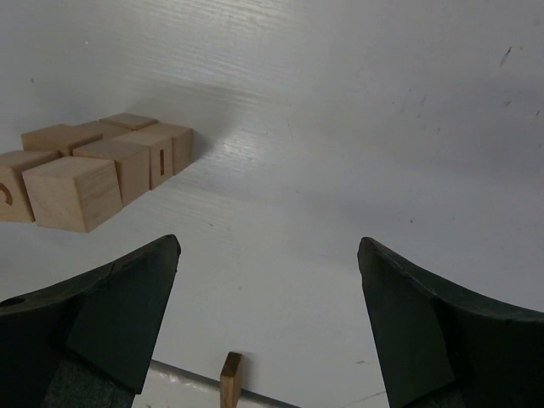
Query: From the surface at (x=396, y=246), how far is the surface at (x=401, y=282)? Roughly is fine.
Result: 0.18 meters
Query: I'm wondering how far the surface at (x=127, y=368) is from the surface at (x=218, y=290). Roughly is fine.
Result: 0.22 meters
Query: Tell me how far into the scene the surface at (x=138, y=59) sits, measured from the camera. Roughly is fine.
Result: 0.24 meters
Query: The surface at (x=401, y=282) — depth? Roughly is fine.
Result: 0.10 meters
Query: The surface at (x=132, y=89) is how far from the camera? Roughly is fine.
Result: 0.25 meters
